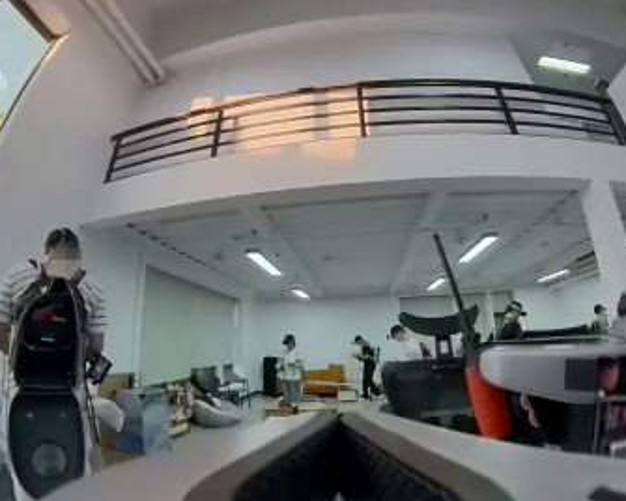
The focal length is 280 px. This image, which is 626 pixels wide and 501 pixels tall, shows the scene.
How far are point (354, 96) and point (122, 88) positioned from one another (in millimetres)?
3214

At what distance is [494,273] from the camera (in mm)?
5597

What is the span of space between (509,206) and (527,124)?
1.082 metres

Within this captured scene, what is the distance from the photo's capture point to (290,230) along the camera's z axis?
12.689ft

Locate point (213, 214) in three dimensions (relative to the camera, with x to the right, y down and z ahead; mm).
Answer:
(-1212, -455, 3401)

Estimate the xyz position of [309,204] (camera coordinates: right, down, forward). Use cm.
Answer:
(-4.5, -51.7, 316.8)

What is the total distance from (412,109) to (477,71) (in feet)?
4.097

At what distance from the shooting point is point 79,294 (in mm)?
1052

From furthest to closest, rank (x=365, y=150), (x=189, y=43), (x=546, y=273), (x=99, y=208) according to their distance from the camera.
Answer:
(x=546, y=273), (x=189, y=43), (x=99, y=208), (x=365, y=150)

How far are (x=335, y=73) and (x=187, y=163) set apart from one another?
6.602 feet

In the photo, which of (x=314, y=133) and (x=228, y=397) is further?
(x=228, y=397)

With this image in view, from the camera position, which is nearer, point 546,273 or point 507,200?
point 507,200

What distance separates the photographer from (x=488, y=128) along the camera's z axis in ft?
8.355

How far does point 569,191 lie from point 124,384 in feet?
20.525

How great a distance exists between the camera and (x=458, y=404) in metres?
1.017

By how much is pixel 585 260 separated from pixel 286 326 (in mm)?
6687

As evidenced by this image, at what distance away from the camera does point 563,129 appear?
2394 millimetres

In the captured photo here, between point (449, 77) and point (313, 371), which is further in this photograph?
point (313, 371)

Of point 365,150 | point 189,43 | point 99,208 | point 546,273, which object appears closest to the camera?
point 365,150

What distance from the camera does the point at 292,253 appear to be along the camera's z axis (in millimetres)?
4627

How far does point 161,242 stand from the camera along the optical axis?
4.216 metres

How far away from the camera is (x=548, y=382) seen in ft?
0.389

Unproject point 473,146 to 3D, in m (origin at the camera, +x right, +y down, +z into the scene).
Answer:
(1.419, -0.964, 2.246)
